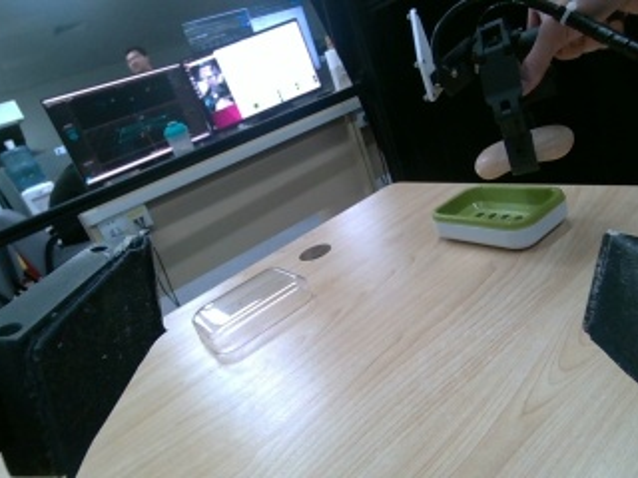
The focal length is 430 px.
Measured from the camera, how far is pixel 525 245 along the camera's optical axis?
434 mm

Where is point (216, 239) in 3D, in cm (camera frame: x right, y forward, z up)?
(-37.0, 157.5, -0.3)

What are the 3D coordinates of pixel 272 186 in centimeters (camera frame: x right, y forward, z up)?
(-17.2, 161.6, 19.7)

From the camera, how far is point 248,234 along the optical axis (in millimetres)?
1623

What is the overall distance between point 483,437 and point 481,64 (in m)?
0.290

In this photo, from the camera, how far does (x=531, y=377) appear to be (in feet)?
0.971

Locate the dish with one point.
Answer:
(501,214)

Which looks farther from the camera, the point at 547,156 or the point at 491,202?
the point at 491,202

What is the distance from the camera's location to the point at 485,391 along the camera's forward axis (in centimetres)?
30.1

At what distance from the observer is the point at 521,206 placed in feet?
1.618

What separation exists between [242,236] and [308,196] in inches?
11.71

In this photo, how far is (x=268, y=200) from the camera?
5.334ft

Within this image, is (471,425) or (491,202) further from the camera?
(491,202)

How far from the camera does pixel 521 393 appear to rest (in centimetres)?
28.7

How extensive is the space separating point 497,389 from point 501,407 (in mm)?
16

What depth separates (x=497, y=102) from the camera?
0.358m

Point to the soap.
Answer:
(551, 142)

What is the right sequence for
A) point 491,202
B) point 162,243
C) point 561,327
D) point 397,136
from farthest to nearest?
point 162,243
point 397,136
point 491,202
point 561,327

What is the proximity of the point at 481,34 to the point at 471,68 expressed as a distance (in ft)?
0.094
